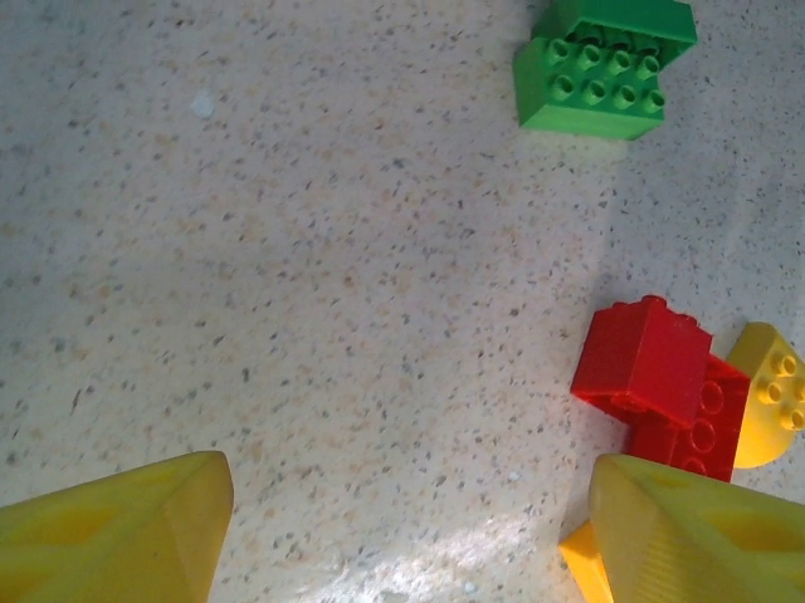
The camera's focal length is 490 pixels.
1. If I poke the red brick seen at (649, 364) on its right side, will it slide toward the centre of the photo?
Yes
2. A hand sweeping in sideways from the right side of the frame would come level with which one first, the red brick seen at (649, 364) or the yellow brick seen at (775, 395)?
The yellow brick
